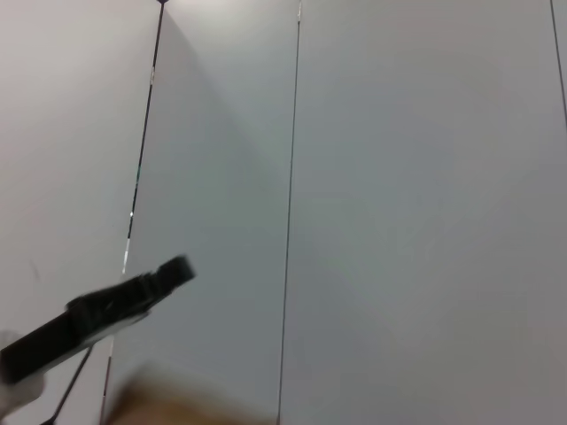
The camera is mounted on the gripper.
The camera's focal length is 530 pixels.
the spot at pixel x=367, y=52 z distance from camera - 83.6 centimeters
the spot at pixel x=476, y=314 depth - 65.0 centimeters
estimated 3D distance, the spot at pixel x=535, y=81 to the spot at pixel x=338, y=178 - 28.7 centimeters
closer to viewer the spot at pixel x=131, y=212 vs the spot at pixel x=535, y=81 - the spot at pixel x=535, y=81
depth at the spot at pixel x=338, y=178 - 79.4 centimeters
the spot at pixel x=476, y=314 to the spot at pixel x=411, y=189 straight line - 18.1 centimeters
